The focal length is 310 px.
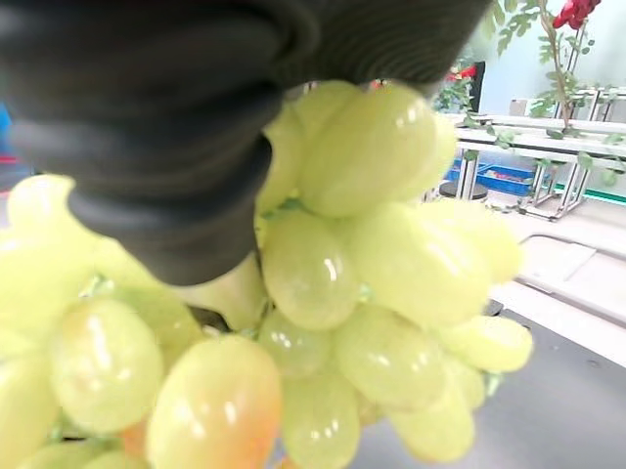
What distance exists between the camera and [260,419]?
72mm

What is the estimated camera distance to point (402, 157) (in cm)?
7.0

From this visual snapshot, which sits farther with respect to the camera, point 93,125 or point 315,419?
point 315,419

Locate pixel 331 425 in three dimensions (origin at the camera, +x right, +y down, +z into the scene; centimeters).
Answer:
(1.0, 5.1, 9.0)

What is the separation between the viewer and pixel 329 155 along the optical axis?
0.075m

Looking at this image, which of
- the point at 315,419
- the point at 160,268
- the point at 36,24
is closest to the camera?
the point at 36,24

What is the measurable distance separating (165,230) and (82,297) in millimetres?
49

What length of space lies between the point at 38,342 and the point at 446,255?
4.15 inches

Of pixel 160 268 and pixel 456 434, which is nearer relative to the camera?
pixel 160 268

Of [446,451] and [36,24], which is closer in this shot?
[36,24]

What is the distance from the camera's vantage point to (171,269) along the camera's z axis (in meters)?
0.061

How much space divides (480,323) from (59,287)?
128 millimetres

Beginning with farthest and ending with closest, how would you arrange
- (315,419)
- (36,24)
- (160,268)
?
1. (315,419)
2. (160,268)
3. (36,24)

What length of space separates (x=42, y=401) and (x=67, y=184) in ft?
0.184

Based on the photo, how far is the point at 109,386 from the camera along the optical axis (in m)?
0.070

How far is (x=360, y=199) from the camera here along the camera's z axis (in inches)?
2.97

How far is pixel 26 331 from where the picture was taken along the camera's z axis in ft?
0.259

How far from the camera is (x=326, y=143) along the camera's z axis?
7.5 centimetres

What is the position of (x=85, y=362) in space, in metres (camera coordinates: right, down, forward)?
(-0.049, 0.026, 0.071)

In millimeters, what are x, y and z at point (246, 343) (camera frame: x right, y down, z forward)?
(-13, 24, 79)

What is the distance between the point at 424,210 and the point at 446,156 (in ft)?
0.051

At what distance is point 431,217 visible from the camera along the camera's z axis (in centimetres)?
8.6
